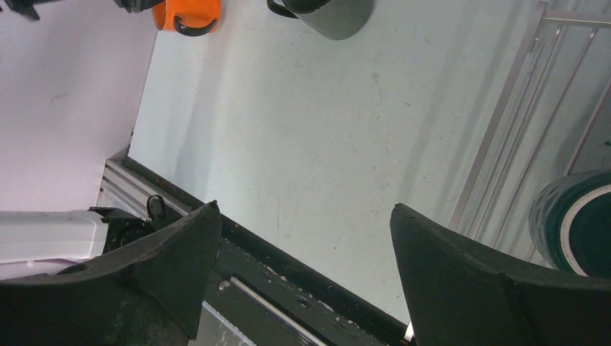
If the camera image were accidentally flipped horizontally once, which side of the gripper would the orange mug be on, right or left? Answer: Right.
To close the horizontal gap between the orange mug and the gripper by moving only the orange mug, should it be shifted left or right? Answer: Right.
